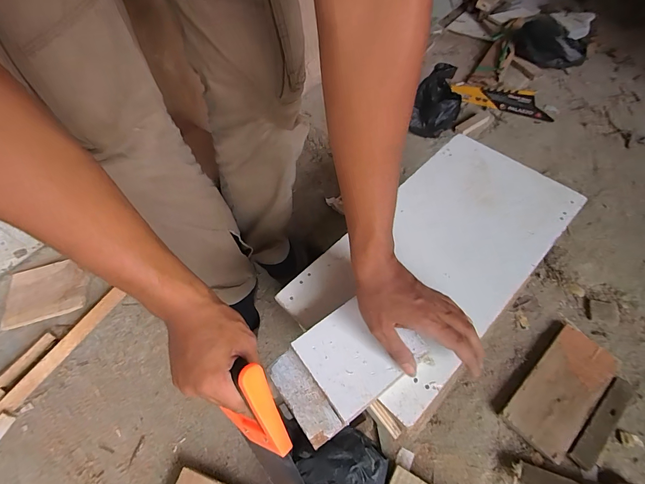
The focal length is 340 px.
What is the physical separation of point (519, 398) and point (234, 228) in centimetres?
57.5

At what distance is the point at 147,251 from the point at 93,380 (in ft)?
1.873

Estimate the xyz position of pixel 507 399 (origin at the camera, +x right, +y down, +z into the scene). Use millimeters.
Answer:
(323, 274, 601)

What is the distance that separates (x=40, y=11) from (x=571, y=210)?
25.88 inches

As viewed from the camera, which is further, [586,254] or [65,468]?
[586,254]

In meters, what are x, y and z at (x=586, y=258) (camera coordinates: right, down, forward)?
(0.547, 0.035, 0.715)

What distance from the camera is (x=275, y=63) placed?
1.229 ft

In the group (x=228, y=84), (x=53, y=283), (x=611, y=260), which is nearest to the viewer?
(x=228, y=84)

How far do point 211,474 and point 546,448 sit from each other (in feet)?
1.793

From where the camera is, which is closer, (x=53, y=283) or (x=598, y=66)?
(x=53, y=283)

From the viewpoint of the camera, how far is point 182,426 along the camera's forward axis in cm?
62.4

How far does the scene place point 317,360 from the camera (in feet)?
1.264

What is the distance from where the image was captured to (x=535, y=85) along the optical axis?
1033 mm

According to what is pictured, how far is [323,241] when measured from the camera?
2.971 ft

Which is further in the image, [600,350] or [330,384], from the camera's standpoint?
[600,350]

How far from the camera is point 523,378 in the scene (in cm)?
61.9

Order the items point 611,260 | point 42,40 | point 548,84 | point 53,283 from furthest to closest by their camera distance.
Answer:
1. point 548,84
2. point 53,283
3. point 611,260
4. point 42,40

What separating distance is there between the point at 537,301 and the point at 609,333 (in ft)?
0.433

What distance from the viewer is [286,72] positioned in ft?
1.259

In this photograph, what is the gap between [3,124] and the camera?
20.3 centimetres

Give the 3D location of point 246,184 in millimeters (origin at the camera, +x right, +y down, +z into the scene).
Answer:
(-122, -94, 558)

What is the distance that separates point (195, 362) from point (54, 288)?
708 millimetres

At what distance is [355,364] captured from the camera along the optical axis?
38.1 cm
